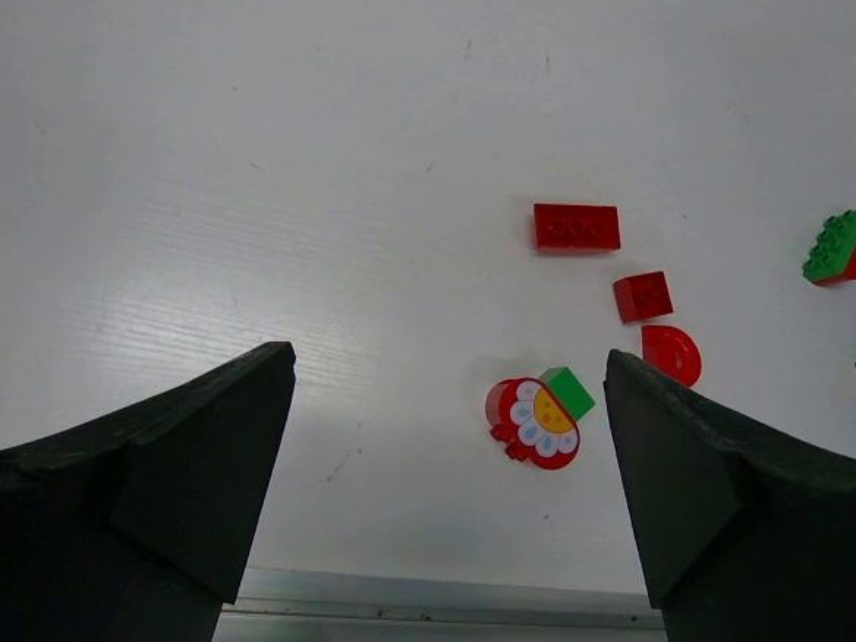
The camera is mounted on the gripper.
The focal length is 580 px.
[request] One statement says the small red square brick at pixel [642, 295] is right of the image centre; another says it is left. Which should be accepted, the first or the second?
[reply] The first.
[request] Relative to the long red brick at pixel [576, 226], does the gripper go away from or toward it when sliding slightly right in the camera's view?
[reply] Toward.
